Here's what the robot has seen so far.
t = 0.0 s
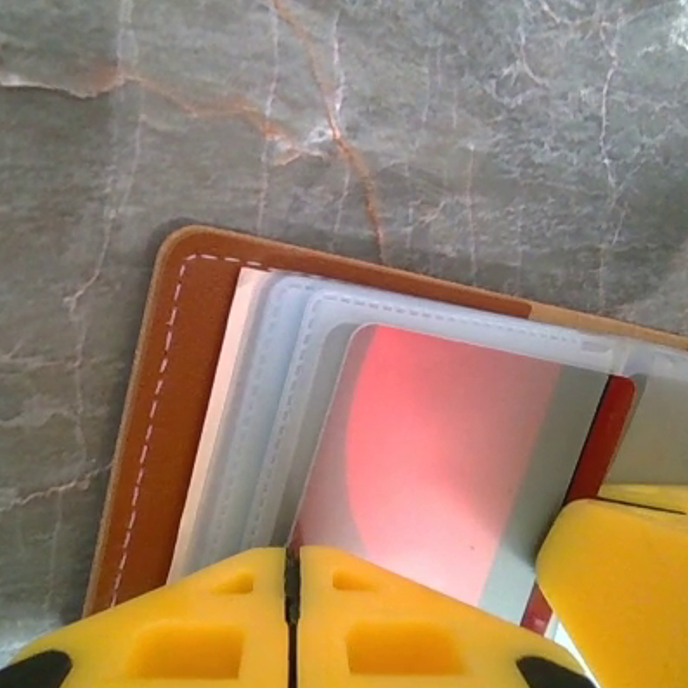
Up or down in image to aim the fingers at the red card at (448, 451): up
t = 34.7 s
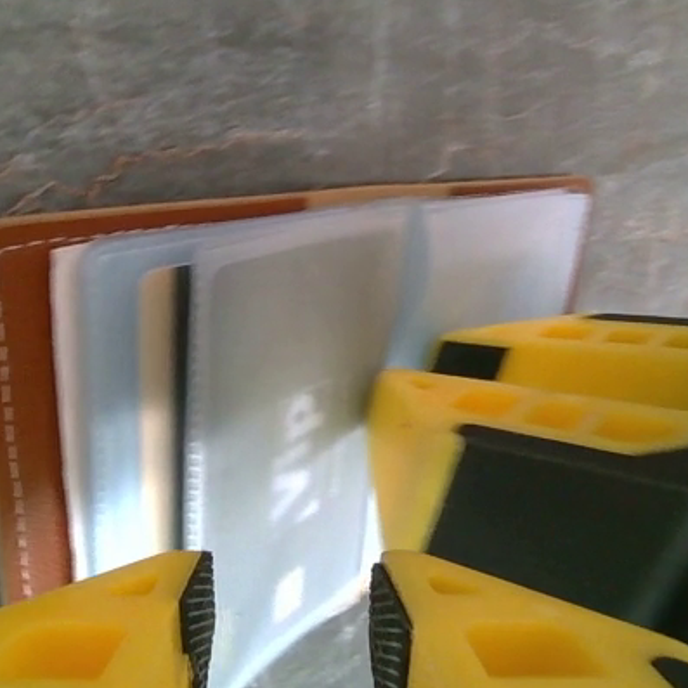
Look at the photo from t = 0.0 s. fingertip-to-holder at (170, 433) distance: 27 millimetres
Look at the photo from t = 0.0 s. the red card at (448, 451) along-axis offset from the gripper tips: 15 millimetres
